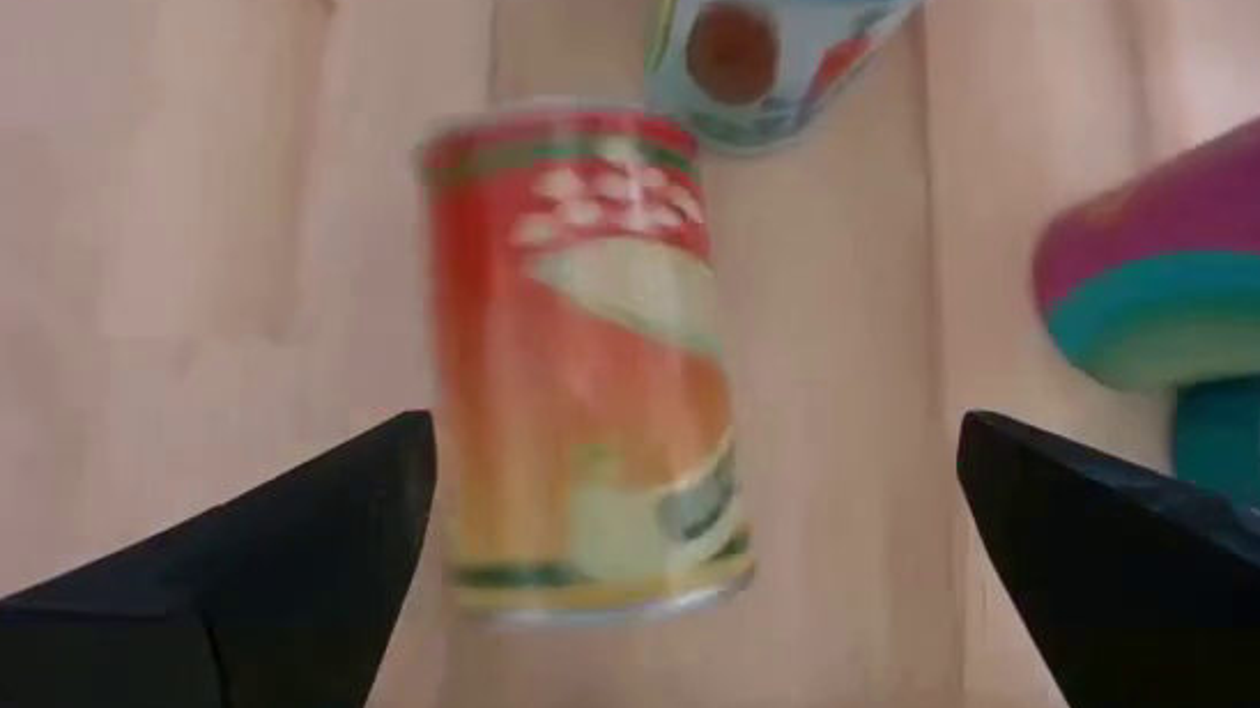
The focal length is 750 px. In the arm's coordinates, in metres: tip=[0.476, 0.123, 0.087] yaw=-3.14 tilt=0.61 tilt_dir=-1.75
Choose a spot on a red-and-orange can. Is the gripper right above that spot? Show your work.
Red-and-orange can: at (582, 362)
Spot straight below the gripper: (676, 448)
Offset right in the picture ~ -0.018 m
Offset up in the picture ~ 0.015 m
Picture right, in the arm's axes = (cos(yaw), sin(yaw)) = (cos(-3.14), sin(-3.14)) = (-1.000, -0.002)
Picture up, in the arm's axes = (-sin(yaw), cos(yaw)) = (0.002, -1.000)
Move = offset right * picture right + offset up * picture up = -0.018 * (-1.000, -0.002) + 0.015 * (0.002, -1.000) = (0.018, -0.015) m
Goal = tip + move = (0.476, 0.123) + (0.018, -0.015) = (0.494, 0.108) m
Length of the move = sqrt(0.018**2 + (-0.015)**2) = 0.023 m
Lined up (within 0.02 m)? 0.023 >= 0.02, so no
